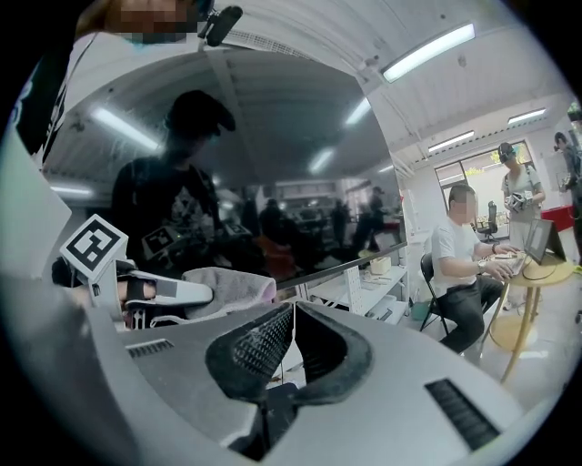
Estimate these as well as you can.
Going straight from the screen located at (x=273, y=155) to the spot at pixel (x=316, y=225) covers 16.3 centimetres.
The screen located at (x=273, y=155) sits 24.6 centimetres from the camera.
The actual distance between the spot at pixel (x=258, y=165) and the spot at pixel (x=375, y=162) is close to 33.2 centimetres.
